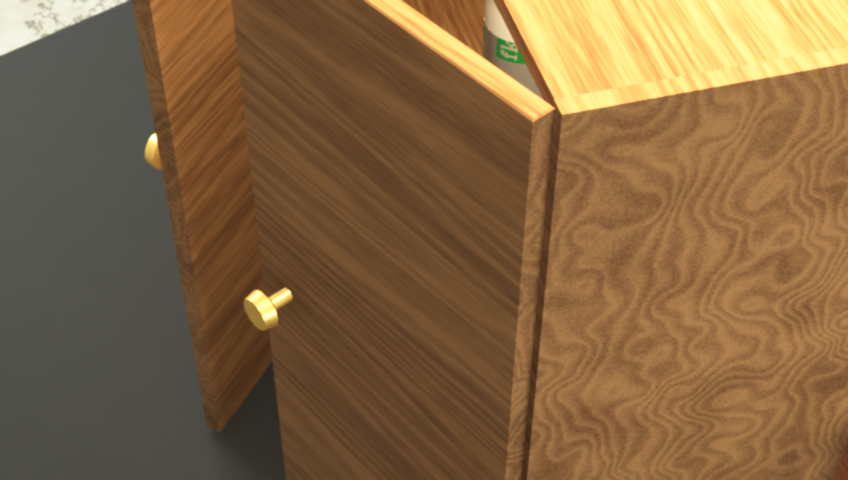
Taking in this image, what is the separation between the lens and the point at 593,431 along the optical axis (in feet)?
2.73

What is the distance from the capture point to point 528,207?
26.90 inches

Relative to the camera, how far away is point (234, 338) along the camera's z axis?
47.41 inches

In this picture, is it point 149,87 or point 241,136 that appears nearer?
point 149,87

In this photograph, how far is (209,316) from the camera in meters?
1.15

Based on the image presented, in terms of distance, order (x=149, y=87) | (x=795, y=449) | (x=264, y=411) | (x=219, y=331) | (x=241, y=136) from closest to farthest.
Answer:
(x=795, y=449), (x=149, y=87), (x=241, y=136), (x=219, y=331), (x=264, y=411)

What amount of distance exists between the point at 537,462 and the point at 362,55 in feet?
0.87

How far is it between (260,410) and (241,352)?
0.07m

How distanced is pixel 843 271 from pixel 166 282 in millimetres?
751

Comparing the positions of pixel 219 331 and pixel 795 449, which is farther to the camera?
pixel 219 331

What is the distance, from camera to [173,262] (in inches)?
54.60

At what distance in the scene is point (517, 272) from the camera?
28.24 inches

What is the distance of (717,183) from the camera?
706 millimetres

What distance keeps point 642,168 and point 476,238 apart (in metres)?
0.10

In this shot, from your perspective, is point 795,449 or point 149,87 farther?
point 149,87

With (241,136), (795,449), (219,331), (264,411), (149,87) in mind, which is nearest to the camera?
(795,449)

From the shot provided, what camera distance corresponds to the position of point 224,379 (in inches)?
47.75

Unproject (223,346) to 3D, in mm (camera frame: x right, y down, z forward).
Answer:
(-166, 88, 1189)

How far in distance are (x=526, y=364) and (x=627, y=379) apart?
6.5cm

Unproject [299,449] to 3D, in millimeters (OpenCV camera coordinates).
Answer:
(-95, 160, 1097)

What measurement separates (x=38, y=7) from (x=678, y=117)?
2557 millimetres

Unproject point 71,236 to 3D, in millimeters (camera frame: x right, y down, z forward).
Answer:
(-345, -3, 1410)

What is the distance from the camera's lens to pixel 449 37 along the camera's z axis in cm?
68.3
